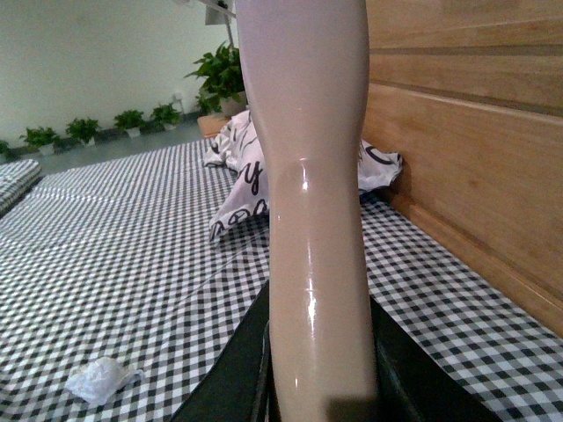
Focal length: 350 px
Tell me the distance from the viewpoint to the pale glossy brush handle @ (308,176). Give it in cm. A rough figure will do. 9 cm
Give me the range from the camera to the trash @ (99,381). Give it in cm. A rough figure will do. 43 cm
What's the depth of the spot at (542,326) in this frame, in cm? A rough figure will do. 43 cm
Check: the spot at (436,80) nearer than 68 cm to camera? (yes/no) yes
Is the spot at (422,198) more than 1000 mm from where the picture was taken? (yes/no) no
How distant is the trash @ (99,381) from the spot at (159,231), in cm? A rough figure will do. 44 cm
